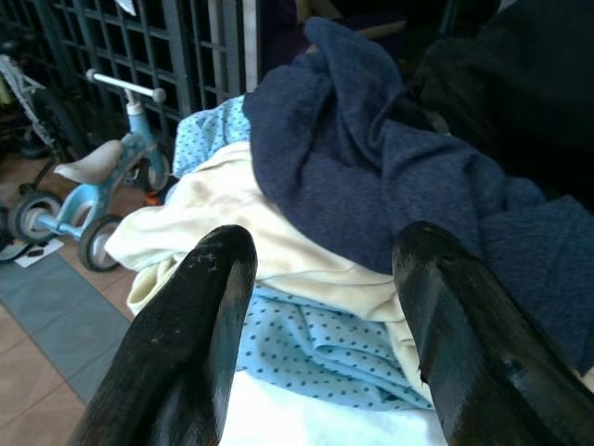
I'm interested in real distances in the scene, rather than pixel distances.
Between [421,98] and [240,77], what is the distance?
0.94 meters

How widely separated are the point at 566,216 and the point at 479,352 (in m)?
0.09

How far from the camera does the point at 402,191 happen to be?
14.9 cm

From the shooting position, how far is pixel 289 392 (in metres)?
0.18

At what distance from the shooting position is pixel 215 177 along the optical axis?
24.7 cm

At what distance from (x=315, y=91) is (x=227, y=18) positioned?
0.94 m

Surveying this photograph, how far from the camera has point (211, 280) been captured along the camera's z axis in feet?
0.23

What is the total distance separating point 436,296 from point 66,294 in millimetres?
1148

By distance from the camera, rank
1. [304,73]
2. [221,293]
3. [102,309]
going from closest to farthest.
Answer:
[221,293] < [304,73] < [102,309]

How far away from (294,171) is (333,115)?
1.59 inches

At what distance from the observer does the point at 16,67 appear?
3.919 ft

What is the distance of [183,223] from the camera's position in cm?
22.5

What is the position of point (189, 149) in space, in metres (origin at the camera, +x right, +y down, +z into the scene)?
(-0.091, -0.059, 0.305)

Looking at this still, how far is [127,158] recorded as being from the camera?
1123 millimetres

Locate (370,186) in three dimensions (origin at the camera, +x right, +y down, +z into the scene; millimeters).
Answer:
(30, -15, 164)

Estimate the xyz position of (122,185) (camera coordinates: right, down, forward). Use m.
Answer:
(-0.627, -0.128, 1.307)

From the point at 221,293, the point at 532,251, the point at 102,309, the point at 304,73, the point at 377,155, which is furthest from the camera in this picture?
the point at 102,309

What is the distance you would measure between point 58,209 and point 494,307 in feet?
4.24

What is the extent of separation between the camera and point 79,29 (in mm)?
1303

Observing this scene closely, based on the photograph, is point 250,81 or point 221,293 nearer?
point 221,293

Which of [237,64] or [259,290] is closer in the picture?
[259,290]

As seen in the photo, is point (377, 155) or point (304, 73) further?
point (304, 73)

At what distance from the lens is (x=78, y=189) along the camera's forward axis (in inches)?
41.84
